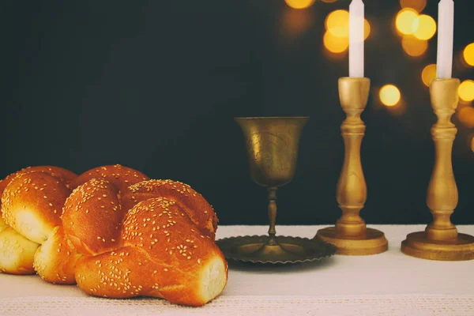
depth to the metal saucer plate @ (274, 253) = 105.2 centimeters
length (the metal saucer plate @ (274, 253)) = 14.0 centimeters
the brass candlestick @ (352, 178) long side = 21.6 centimeters
estimated 3D distance, the challah bread @ (156, 259) to the scalloped plate rim @ (277, 261) = 16.8 centimeters
the scalloped plate rim @ (277, 261) longest dimension = 13.4 centimeters
